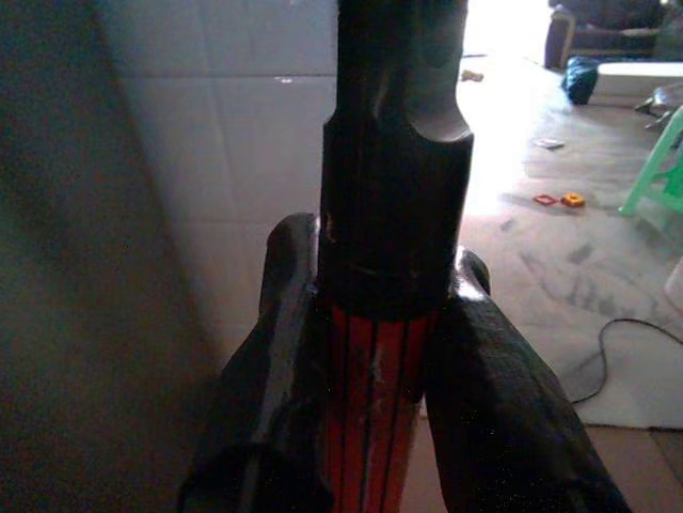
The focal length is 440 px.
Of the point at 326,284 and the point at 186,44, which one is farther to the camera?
the point at 186,44

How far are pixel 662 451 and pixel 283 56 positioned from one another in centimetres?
103.0

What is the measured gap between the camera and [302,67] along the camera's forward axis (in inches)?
22.24

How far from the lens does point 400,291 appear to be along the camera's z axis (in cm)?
6.8

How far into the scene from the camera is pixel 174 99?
0.61 meters

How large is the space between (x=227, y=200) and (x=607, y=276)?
3.939ft

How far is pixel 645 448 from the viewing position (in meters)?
0.89

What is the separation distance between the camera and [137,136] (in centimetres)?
61.4

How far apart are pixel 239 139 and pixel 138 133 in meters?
0.14

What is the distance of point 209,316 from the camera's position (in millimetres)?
840

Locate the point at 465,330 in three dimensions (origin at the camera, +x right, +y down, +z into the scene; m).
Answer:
(0.020, 0.012, 0.070)

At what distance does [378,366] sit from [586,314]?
1324 millimetres

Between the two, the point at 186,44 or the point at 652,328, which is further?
the point at 652,328

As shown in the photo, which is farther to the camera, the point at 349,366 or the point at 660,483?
the point at 660,483

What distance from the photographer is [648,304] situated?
123.3cm

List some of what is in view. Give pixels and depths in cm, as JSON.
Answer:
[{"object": "red handle", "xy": [369, 402], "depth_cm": 7.9}]

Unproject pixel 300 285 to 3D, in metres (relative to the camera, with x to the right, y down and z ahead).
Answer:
(-0.008, 0.006, 0.077)

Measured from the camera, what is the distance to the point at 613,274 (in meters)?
1.35
